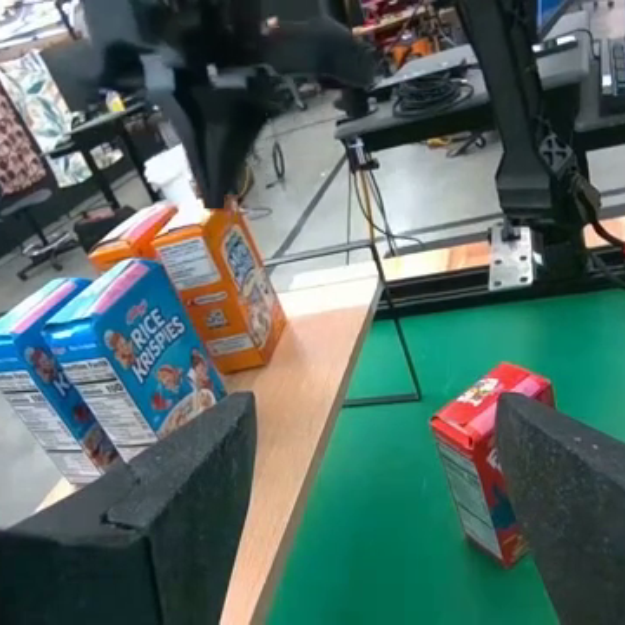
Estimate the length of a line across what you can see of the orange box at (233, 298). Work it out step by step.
Actual size ~ 12.0 cm
Opposite edges: (193, 223), (266, 361)
Size in the image = sqrt((266 - 193)**2 + (361 - 223)**2) = 156 px
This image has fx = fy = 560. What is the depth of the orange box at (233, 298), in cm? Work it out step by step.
Depth = focal length * actual size / size in the image = 560 * 12.0 / 156 = 43.1 cm
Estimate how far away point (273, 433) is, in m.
0.366
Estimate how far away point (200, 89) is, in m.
0.324
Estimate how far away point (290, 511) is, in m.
0.303
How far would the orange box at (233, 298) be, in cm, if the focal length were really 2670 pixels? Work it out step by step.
Depth = focal length * actual size / size in the image = 2670 * 12.0 / 156 = 205.4 cm
